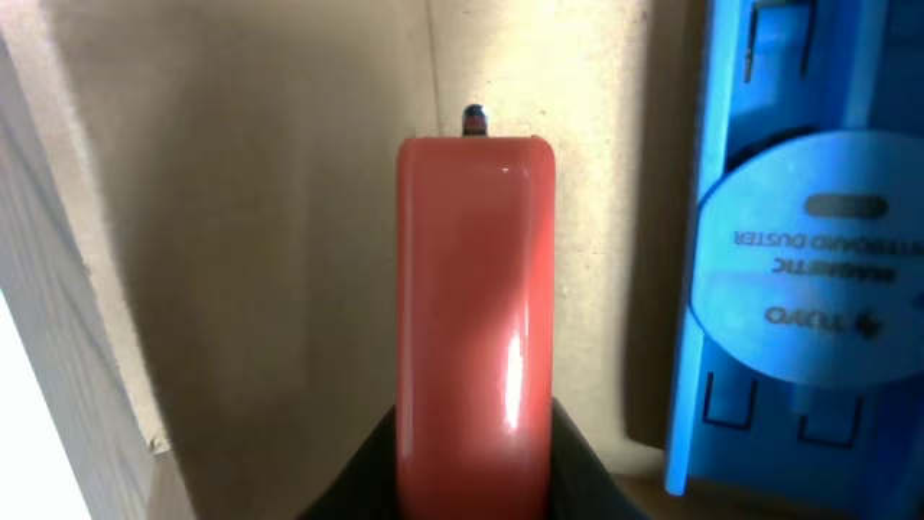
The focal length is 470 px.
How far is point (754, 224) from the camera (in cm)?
9.3
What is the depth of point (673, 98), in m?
0.12
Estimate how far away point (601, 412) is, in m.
0.15
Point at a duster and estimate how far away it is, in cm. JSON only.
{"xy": [809, 246], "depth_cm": 9.1}
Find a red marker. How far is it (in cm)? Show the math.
Position in the image: (477, 305)
Edge pixels: (398, 327), (552, 328)
Size in pixels = √((552 − 398)² + (328 − 327)²) = 154 px
Real size ≈ 2.2 cm
Depth = focal length × real size ÷ size in pixels = 470 × 2.2 ÷ 154 = 6.7 cm
